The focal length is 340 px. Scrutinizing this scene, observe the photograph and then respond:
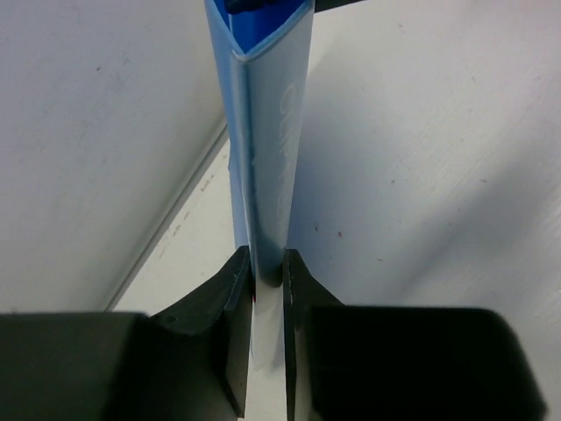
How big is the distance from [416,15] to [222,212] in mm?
297

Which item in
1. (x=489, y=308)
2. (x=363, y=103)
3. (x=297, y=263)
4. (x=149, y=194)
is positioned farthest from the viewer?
(x=149, y=194)

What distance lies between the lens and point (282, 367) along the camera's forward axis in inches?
13.24

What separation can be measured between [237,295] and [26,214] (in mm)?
454

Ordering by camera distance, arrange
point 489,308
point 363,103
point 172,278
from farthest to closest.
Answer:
1. point 172,278
2. point 363,103
3. point 489,308

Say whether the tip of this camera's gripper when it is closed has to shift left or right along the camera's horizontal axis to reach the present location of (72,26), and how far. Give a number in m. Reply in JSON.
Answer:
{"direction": "left", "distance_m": 0.206}

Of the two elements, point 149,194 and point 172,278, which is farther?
point 149,194

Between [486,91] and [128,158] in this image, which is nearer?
[486,91]

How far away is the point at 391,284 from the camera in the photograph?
0.295 meters

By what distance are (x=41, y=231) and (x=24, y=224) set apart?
0.073 ft

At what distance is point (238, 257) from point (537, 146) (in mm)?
255

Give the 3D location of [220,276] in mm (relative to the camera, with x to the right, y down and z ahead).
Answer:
(-19, 19, 104)

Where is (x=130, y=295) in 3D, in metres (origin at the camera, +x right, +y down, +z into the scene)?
(-0.221, 0.115, 0.492)

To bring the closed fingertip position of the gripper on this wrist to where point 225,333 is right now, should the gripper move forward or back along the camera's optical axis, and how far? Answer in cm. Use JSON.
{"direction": "back", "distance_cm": 7.8}

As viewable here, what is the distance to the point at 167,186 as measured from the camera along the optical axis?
0.521 metres

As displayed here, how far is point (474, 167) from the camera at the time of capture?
0.908 ft

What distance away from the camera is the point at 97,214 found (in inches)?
18.92

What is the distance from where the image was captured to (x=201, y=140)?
1.667ft

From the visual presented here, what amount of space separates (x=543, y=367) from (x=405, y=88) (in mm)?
250

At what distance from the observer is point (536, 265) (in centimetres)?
24.2

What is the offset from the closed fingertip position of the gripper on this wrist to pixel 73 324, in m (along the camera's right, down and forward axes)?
(-0.015, -0.006, -0.116)

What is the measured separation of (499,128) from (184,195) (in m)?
0.379

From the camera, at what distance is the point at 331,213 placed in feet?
1.117

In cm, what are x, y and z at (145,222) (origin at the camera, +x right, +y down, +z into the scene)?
(-21.5, 1.1, 53.2)

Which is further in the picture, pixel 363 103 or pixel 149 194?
pixel 149 194

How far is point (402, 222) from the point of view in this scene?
0.300 m

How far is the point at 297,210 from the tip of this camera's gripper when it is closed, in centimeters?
21.6
